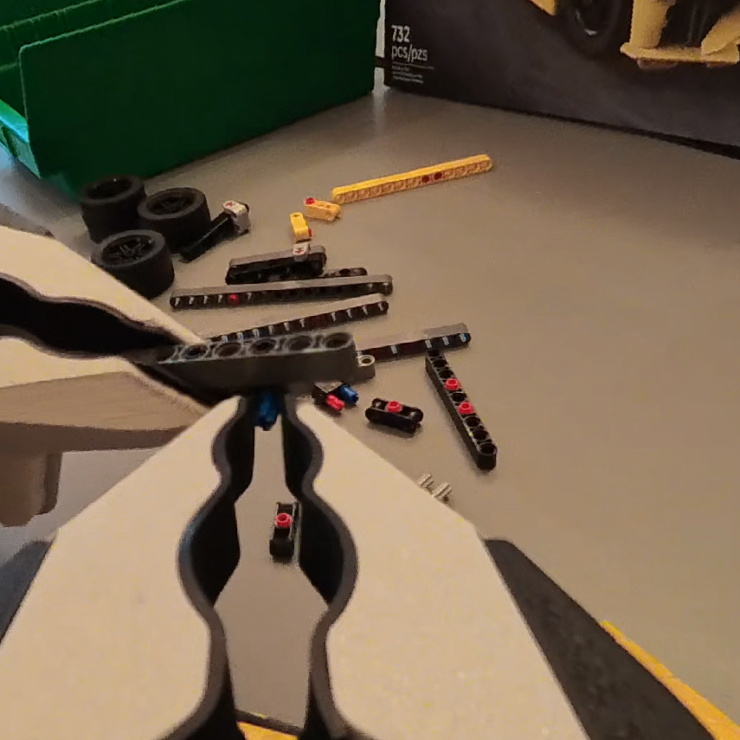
Input: How do the point at (691, 337) and the point at (306, 343) compare, which is closer to the camera?
Output: The point at (306, 343).
Input: What's the depth of the point at (1, 537) in this frame?
Output: 10.0 inches.
Input: From where this photo was taken, how far away is the point at (390, 267)?
Output: 15.7 inches.
